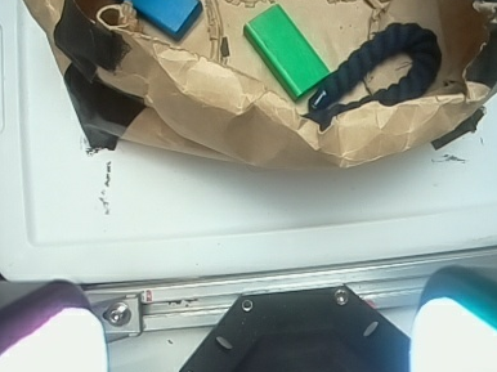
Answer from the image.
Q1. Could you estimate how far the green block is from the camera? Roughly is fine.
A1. 29 centimeters

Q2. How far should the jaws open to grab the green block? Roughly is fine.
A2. 3 centimeters

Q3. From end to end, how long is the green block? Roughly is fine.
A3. 6 centimeters

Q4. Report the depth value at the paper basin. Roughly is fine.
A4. 20 centimeters

